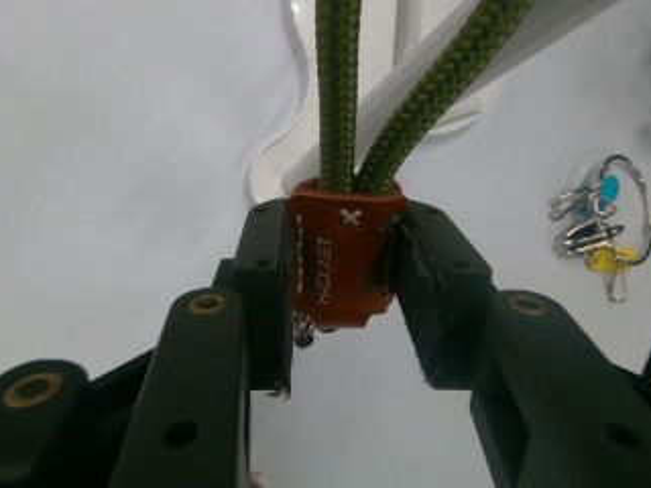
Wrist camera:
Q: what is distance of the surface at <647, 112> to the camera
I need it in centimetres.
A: Maybe 38.9 centimetres.
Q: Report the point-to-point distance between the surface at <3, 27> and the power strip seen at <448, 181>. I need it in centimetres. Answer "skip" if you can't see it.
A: skip
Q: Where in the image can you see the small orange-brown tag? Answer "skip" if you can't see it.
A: <342, 263>
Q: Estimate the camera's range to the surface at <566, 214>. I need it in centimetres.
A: Roughly 33.8 centimetres.
